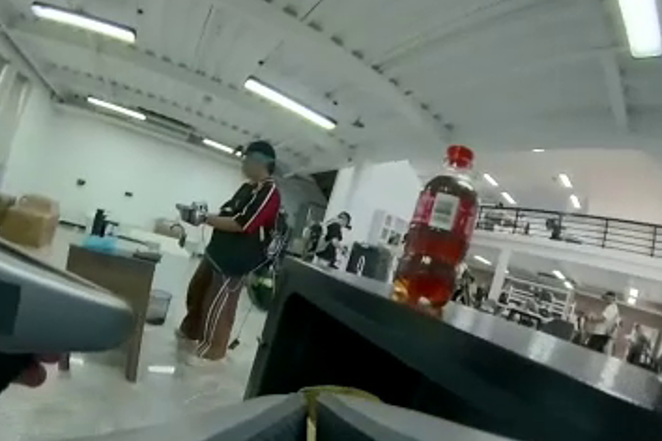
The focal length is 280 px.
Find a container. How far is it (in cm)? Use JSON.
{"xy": [427, 232], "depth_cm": 25.3}
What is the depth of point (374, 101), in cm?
293.4
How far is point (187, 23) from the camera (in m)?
2.181
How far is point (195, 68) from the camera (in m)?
3.061
